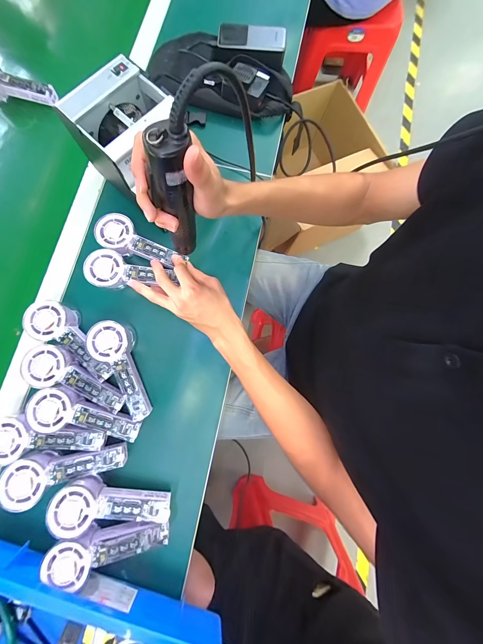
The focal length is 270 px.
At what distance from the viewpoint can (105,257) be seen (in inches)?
15.21

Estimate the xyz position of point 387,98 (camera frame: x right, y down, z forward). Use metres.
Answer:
(0.838, -1.318, 1.439)

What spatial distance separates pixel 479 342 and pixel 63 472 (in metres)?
0.47

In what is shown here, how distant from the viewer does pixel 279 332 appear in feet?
2.90

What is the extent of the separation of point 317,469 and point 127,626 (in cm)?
27.6

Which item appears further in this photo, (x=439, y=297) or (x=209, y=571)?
(x=209, y=571)

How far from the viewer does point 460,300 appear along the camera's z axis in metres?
0.23

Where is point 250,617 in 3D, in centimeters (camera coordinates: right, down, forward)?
(0.9, 50.0, 56.2)

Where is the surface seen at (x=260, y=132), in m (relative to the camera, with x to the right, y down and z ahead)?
(0.034, -0.376, 0.476)

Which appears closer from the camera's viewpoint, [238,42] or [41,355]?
[41,355]

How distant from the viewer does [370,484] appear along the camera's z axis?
29.2cm

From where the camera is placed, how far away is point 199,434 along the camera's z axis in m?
0.46

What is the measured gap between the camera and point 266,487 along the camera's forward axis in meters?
1.15

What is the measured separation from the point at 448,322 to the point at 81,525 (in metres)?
0.47

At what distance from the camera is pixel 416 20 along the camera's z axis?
1468 mm

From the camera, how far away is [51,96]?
1.431 ft

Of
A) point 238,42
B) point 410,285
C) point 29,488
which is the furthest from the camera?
point 238,42

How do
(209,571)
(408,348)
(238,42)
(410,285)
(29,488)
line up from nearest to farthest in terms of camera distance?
(408,348)
(410,285)
(29,488)
(238,42)
(209,571)

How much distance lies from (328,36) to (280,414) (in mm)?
1295

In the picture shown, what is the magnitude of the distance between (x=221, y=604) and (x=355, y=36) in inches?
65.27

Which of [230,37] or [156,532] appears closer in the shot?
[156,532]

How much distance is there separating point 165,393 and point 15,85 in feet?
2.10

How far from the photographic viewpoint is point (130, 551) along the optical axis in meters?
0.39
